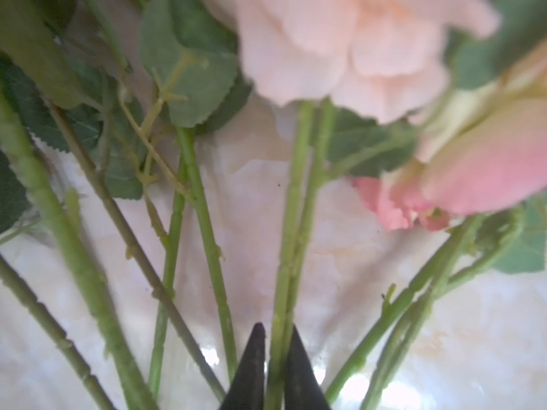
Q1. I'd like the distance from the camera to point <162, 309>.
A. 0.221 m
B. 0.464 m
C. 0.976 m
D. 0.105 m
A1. D. 0.105 m

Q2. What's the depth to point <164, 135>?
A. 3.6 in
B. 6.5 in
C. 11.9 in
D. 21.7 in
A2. A. 3.6 in

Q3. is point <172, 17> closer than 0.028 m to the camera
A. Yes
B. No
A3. B. No

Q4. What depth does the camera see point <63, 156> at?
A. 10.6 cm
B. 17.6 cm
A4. A. 10.6 cm

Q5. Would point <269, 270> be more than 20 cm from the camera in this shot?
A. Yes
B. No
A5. B. No

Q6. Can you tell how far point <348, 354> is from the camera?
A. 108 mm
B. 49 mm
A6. A. 108 mm

